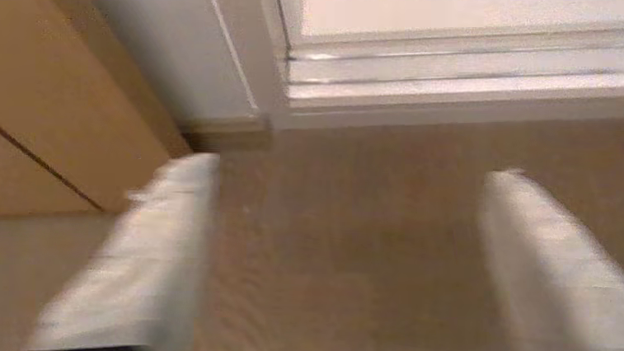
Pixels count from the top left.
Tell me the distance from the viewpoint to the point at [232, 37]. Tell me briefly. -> 62.3 cm.
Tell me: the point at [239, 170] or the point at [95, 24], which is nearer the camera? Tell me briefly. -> The point at [95, 24] is closer.
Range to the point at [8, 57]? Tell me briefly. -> I'd estimate 44.1 cm.
